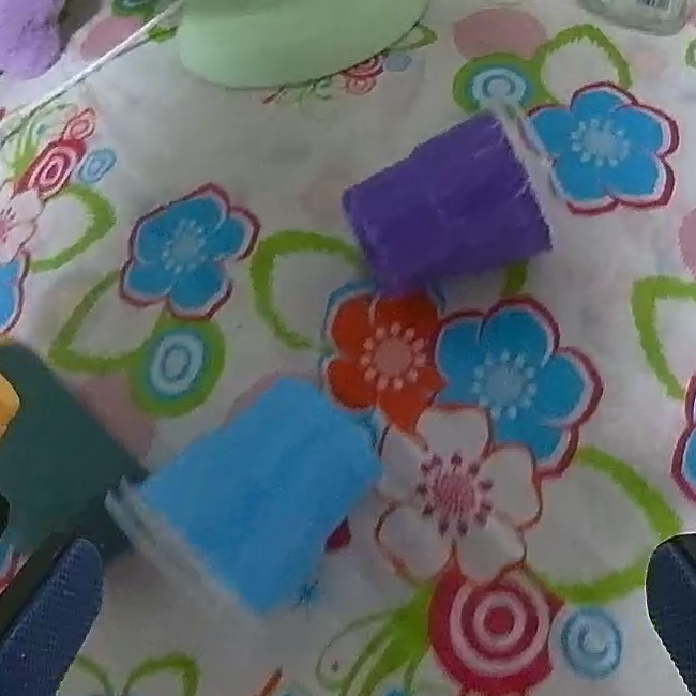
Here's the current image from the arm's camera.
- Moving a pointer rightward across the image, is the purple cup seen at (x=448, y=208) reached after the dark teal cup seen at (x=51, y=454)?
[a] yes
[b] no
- a
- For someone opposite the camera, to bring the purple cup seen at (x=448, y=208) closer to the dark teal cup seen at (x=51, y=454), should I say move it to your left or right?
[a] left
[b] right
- b
